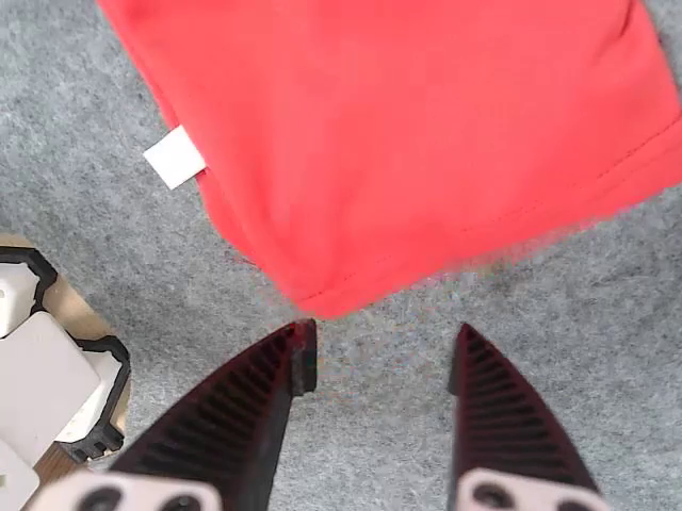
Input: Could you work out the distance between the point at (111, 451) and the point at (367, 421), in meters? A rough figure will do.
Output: roughly 0.15 meters
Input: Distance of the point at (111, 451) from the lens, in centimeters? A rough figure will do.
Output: roughly 28 centimeters
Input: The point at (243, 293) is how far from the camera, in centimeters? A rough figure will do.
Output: roughly 21 centimeters
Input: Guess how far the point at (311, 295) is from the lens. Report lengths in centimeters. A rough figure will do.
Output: roughly 20 centimeters
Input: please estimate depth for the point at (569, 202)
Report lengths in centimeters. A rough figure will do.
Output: roughly 17 centimeters
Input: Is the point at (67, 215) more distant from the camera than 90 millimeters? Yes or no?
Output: yes
